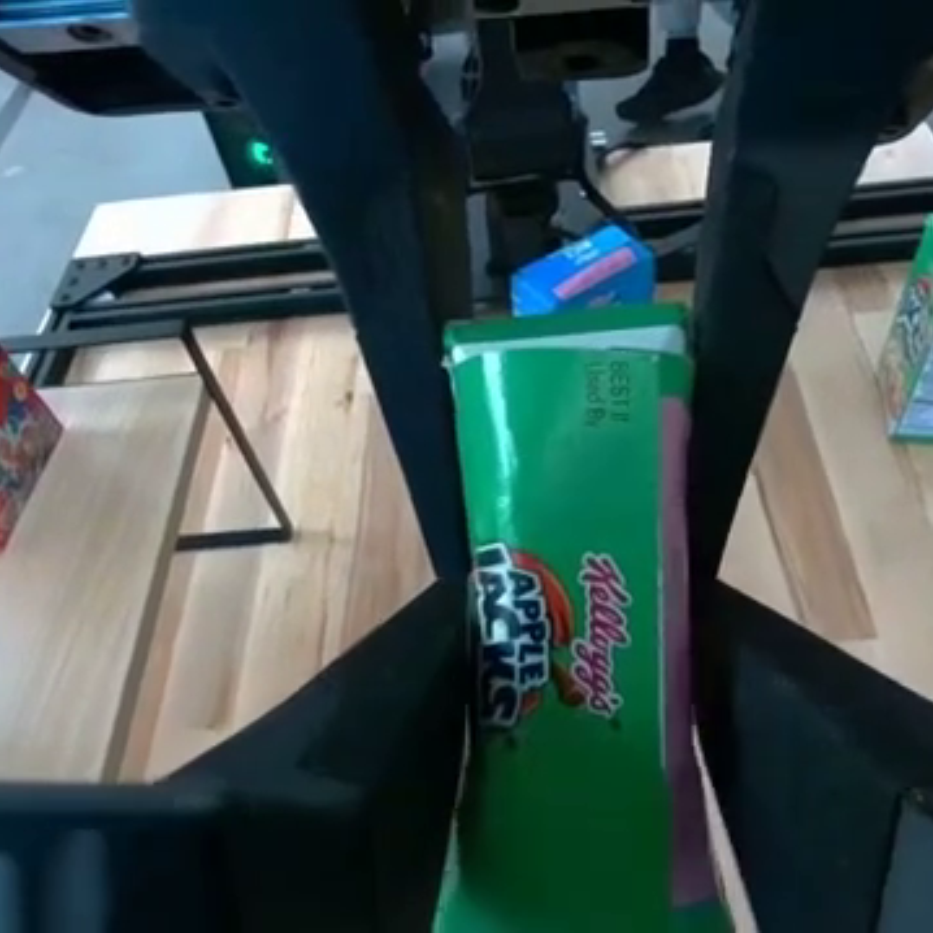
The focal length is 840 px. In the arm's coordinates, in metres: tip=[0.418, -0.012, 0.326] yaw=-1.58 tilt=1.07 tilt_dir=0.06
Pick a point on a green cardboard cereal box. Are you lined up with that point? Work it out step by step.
Green cardboard cereal box: pixel (578, 853)
Going straight down, the gripper lands at: (589, 618)
Error right in the picture ≈ -0.002 m
Error up in the picture ≈ -0.032 m
Picture right, in the arm's axes = (cos(yaw), sin(yaw)) = (cos(-1.58), sin(-1.58)) = (-0.009, -1.000)
Picture up, in the arm's axes = (-sin(yaw), cos(yaw)) = (1.000, -0.009)
Move = error right × picture right + error up × picture up = -0.002 × (-0.009, -1.000) + (-0.032) × (1.000, -0.009) = (-0.032, 0.002) m
New position = tip + move = (0.418, -0.012) + (-0.032, 0.002) = (0.386, -0.010) m
Distance to move = √((-0.032)² + 0.002²) = 0.032 m
Lined up (within 0.02 m)? 0.032 ≥ 0.02, so no
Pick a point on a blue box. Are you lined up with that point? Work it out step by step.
Blue box: pixel (596, 271)
Going straight down, the gripper lands at: (589, 618)
Error right in the picture ≈ 0.014 m
Error up in the picture ≈ 0.342 m
Picture right, in the arm's axes = (cos(yaw), sin(yaw)) = (cos(-1.58), sin(-1.58)) = (-0.009, -1.000)
Picture up, in the arm's axes = (-sin(yaw), cos(yaw)) = (1.000, -0.009)
Move = error right × picture right + error up × picture up = 0.014 × (-0.009, -1.000) + 0.342 × (1.000, -0.009) = (0.342, -0.017) m
New position = tip + move = (0.418, -0.012) + (0.342, -0.017) = (0.760, -0.029) m
Distance to move = √(0.342² + (-0.017)²) = 0.342 m
Lined up (within 0.02 m)? 0.342 ≥ 0.02, so no
